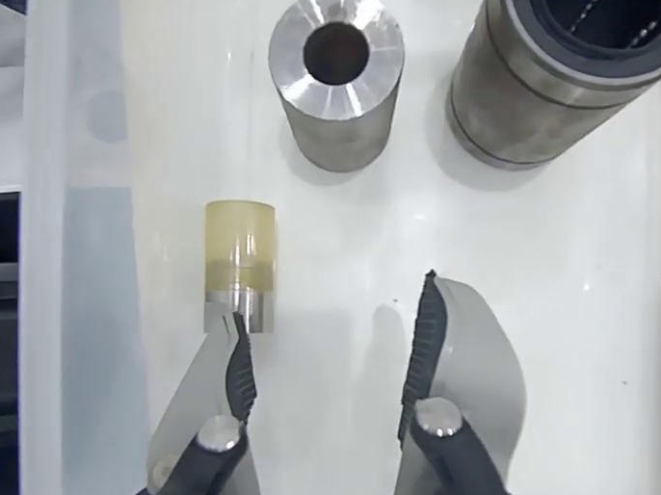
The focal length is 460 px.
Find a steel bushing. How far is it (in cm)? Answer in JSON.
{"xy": [334, 77], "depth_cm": 13.5}
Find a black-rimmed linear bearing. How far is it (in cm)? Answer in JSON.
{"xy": [579, 21], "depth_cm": 13.4}
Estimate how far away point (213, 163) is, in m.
0.18
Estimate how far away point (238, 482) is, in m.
0.08
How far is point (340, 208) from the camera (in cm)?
17.5
